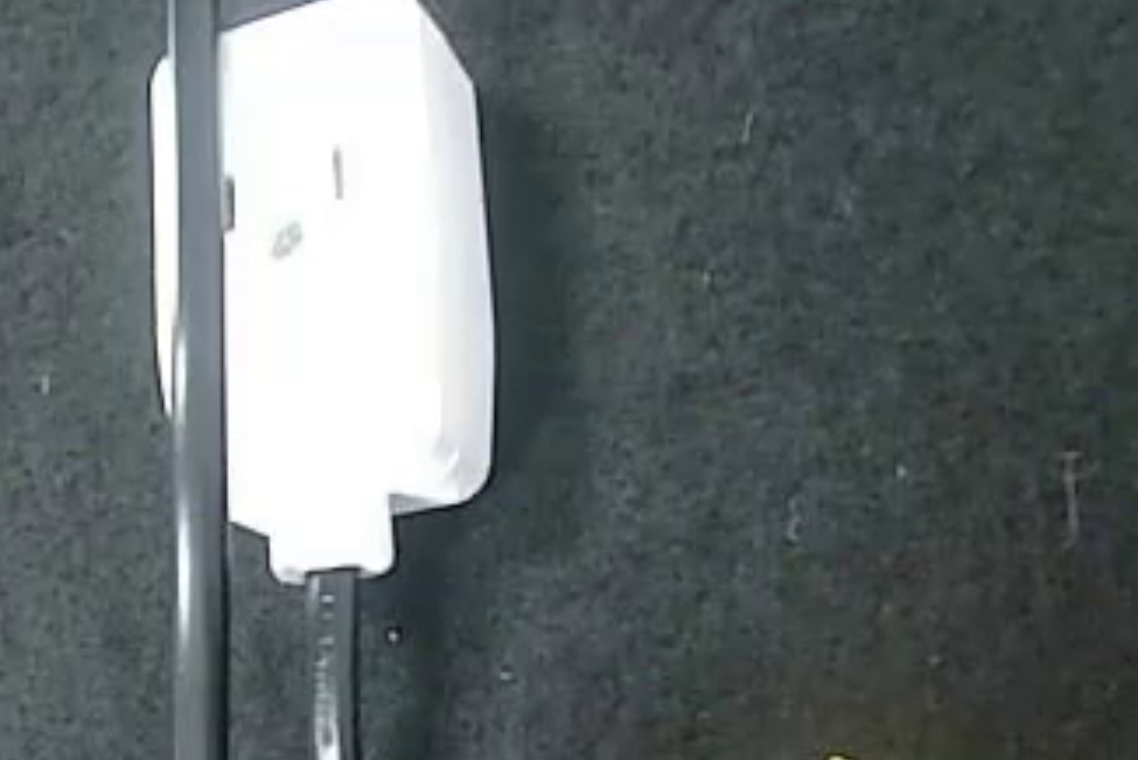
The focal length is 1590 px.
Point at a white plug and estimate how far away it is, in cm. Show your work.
Pixel: (358, 292)
Edge pixels: (224, 283), (487, 280)
Span in the image = √((487 - 224)² + (283 - 280)²) = 263 px
Actual span ≈ 2.6 cm
Depth = focal length × actual span / span in the image = 1590 × 2.6 / 263 = 15.7 cm
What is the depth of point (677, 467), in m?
0.154
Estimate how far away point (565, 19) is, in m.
0.168
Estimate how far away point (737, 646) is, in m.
0.149
